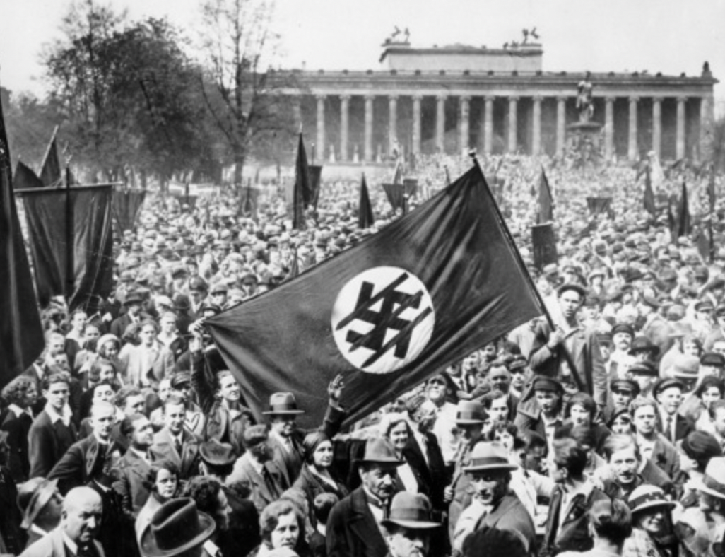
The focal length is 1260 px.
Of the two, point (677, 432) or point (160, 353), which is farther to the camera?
point (160, 353)

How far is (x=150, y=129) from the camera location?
131 feet

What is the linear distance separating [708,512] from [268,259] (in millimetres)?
14183

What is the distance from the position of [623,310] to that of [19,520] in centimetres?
855

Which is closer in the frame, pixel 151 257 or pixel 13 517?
pixel 13 517

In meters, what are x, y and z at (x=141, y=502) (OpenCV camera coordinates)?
(-1.25, 1.27, 7.12)

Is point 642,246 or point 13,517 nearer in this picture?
point 13,517

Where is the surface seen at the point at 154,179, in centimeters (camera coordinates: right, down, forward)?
(-896, -428, 5406)

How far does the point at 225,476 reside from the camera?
279 inches

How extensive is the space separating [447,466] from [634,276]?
25.6 feet

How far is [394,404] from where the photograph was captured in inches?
358

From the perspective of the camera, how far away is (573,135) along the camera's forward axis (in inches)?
2120

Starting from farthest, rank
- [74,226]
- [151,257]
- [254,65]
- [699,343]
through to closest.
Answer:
[254,65] > [151,257] > [74,226] > [699,343]

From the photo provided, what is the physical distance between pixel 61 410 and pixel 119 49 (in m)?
30.5

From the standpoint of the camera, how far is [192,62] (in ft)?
155

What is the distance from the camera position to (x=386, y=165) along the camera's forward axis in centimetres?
7725

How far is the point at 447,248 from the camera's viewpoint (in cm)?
798

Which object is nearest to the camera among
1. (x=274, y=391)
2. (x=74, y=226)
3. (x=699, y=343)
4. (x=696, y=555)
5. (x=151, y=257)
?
(x=696, y=555)

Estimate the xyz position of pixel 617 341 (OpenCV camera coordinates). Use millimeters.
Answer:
(2334, 578, 11469)

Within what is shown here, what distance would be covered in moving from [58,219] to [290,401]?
6.85m

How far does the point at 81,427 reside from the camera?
8914mm

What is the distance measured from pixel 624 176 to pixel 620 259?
3059cm

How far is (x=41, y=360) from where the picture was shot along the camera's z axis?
10609mm
